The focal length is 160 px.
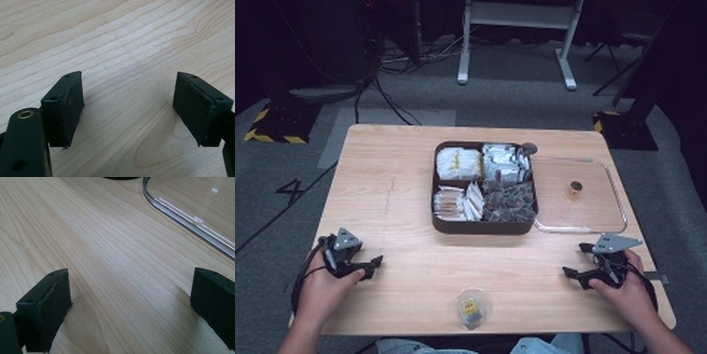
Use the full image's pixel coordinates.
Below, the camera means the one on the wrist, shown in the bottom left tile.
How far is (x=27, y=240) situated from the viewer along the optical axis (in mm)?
125

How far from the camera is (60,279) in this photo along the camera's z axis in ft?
0.241

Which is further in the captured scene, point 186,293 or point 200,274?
point 186,293

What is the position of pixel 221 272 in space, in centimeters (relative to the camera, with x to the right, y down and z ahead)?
(7.3, 0.5, 11.2)

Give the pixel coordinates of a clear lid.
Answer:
(196, 223)

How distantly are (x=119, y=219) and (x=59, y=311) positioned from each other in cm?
9.2

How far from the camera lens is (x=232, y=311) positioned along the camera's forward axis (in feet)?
0.200

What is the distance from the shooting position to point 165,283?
0.355 feet

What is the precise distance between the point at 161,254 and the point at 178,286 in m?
0.027

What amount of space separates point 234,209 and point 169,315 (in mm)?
118

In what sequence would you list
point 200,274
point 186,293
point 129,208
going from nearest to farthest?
point 200,274
point 186,293
point 129,208

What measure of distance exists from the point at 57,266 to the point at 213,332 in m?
0.108

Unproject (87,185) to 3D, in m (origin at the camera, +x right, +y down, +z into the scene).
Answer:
(-0.031, -0.080, 0.159)

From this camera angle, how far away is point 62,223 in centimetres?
13.4

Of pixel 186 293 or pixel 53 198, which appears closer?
pixel 186 293

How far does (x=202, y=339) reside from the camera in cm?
9.1

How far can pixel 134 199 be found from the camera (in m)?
0.149

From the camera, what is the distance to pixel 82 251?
12.1cm
